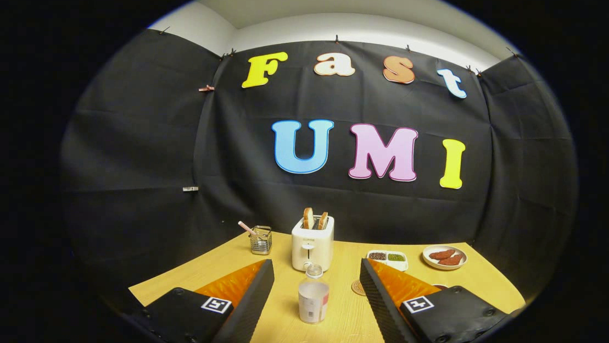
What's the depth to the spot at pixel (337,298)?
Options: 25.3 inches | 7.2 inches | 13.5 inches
13.5 inches
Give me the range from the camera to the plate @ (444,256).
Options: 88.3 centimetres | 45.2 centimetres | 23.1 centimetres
45.2 centimetres
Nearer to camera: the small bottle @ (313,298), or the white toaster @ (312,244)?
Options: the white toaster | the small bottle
the small bottle
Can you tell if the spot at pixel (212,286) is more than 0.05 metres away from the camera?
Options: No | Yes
Yes
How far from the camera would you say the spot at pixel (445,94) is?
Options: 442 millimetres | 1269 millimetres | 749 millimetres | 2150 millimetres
749 millimetres
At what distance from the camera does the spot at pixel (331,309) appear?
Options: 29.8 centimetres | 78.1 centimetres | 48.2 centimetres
29.8 centimetres
